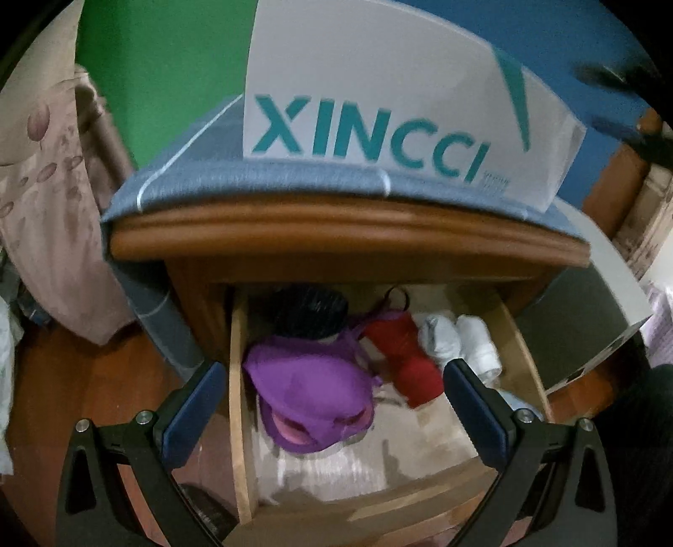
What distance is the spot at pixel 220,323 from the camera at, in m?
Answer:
0.231 meters.
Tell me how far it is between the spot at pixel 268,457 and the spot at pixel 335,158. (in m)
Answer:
Close to 0.275 meters.
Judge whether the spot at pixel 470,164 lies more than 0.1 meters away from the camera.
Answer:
Yes.
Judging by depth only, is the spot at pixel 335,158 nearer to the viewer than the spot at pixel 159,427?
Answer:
No.
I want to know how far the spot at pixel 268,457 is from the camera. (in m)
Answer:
Approximately 0.220 meters.
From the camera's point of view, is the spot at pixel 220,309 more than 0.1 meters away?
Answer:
Yes.
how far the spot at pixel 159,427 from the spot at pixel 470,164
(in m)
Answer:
I'd say 0.229 meters.
